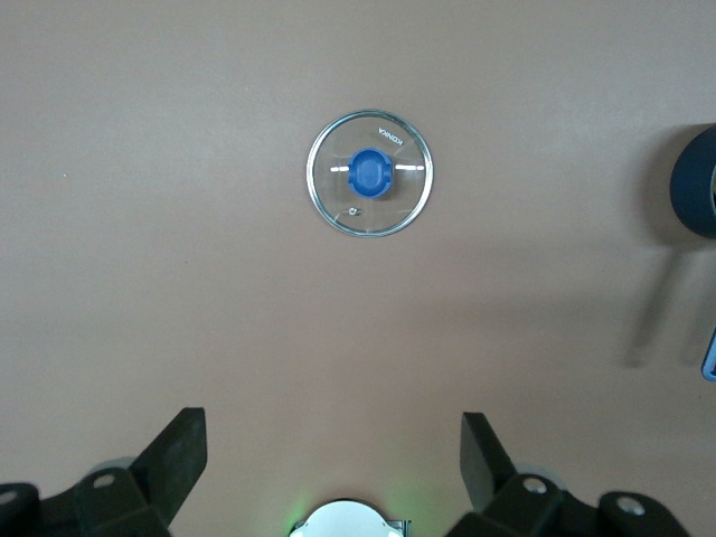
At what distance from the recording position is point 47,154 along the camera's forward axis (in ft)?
1.988

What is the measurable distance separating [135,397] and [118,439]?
81mm

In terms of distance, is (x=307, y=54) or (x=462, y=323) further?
(x=462, y=323)

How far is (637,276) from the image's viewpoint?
62.3 centimetres

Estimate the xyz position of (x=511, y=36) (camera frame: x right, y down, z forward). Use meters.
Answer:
(0.198, -0.312, 0.566)

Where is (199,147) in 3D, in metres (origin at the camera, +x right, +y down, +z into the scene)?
(-0.225, -0.175, 0.600)

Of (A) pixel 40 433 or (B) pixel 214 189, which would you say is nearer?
(B) pixel 214 189

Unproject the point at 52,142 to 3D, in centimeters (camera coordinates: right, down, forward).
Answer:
(-43.4, -18.3, 60.2)

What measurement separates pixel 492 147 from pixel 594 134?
139 mm

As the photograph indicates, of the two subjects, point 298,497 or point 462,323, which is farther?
point 298,497

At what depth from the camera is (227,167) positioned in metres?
0.605

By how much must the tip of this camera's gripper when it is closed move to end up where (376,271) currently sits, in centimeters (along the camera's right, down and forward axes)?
(3.2, -6.5, 46.5)

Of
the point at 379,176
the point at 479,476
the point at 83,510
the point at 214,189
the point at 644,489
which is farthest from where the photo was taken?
the point at 644,489

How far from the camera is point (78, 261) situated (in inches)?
24.97

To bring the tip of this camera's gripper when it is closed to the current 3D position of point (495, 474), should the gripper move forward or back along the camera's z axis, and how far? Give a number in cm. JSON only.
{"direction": "back", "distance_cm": 5.0}

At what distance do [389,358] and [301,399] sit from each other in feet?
0.499

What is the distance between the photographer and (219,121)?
23.34 inches

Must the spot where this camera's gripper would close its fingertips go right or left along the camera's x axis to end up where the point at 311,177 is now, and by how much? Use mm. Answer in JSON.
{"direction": "left", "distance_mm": 59}

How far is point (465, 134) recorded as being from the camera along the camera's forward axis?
0.590 metres

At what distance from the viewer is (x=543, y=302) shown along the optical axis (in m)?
0.633

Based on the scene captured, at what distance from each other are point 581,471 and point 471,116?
57.3 centimetres

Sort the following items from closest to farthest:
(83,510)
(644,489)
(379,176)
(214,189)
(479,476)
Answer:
(83,510) < (479,476) < (379,176) < (214,189) < (644,489)

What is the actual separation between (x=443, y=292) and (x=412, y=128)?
0.771 ft

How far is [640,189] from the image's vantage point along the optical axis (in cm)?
59.9

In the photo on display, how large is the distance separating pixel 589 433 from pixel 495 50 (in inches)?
22.90

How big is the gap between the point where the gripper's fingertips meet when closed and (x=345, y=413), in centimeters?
53.2

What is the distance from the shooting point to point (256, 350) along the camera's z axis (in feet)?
2.151
